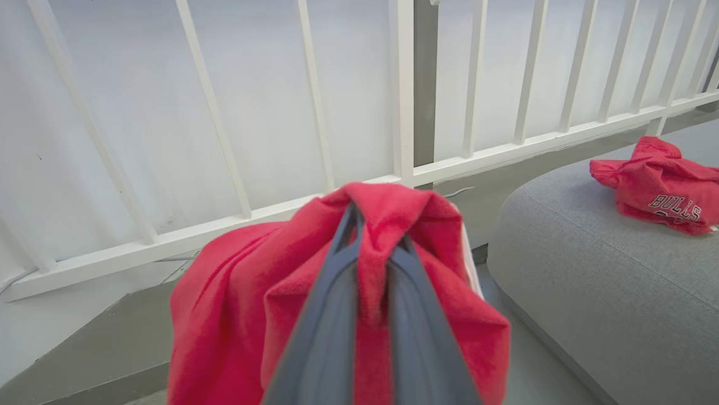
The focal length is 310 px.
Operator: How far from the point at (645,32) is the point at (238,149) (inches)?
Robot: roughly 56.0in
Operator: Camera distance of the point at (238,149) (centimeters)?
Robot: 83.7cm or so.
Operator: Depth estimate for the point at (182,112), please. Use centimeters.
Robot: 74.3cm.
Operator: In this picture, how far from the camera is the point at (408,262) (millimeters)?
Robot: Around 77mm.
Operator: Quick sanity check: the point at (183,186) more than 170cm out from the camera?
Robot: No
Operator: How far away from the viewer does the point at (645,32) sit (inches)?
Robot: I'd estimate 38.7in.
